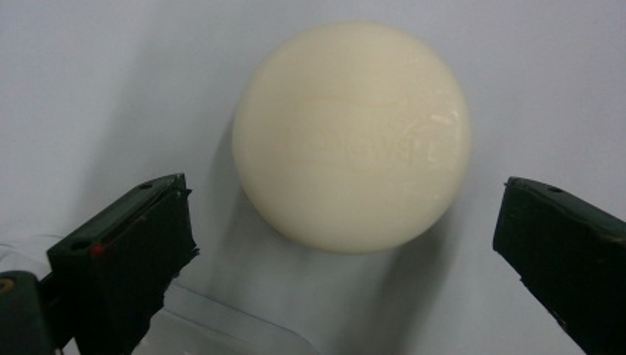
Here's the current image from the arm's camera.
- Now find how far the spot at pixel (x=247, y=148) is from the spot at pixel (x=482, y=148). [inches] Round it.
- 3in
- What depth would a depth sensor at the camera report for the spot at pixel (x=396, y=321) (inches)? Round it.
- 5in
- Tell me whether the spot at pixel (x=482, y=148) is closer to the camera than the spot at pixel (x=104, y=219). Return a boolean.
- false
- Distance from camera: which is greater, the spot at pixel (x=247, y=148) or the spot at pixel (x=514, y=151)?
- the spot at pixel (x=514, y=151)
